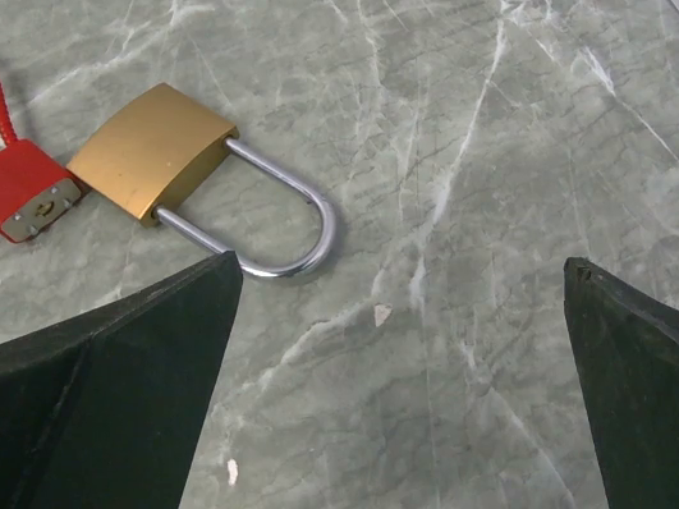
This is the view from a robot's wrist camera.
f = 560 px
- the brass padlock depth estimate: 229 millimetres.
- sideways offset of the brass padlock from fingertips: Left: 107 millimetres.
